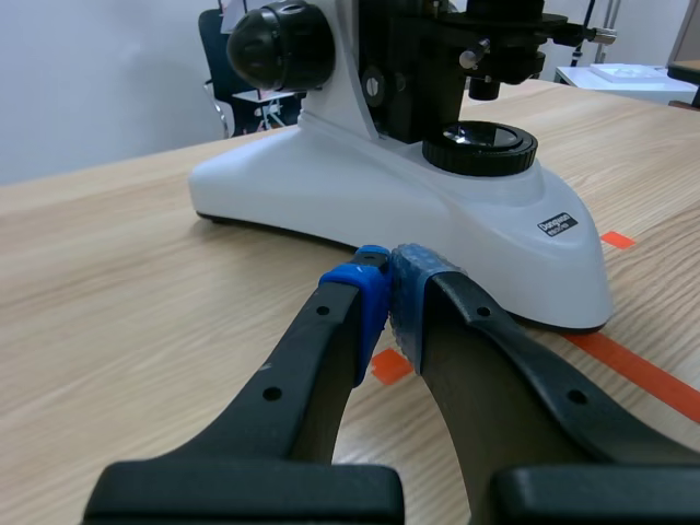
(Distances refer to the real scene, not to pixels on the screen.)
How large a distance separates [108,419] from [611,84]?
1895mm

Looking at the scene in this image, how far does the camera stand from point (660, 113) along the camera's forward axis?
1.927 ft

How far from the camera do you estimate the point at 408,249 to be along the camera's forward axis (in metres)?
0.122

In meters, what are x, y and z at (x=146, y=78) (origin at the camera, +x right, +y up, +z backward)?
(-0.583, 0.540, -1.196)

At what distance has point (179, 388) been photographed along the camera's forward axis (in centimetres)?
20.8

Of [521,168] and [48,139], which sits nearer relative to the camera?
[521,168]

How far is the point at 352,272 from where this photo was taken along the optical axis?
10.9cm

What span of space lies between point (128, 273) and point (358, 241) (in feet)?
0.512

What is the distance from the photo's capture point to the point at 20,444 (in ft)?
0.603

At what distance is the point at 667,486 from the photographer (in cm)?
4.4

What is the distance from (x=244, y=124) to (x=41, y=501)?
1229 mm

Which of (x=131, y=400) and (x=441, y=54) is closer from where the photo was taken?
(x=131, y=400)

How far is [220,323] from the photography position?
247 millimetres

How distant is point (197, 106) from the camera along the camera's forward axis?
1.330m

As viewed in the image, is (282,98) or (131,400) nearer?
(131,400)

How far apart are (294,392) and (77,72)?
132.8 cm

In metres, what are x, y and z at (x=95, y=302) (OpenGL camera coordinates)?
(-0.159, -0.020, -0.263)
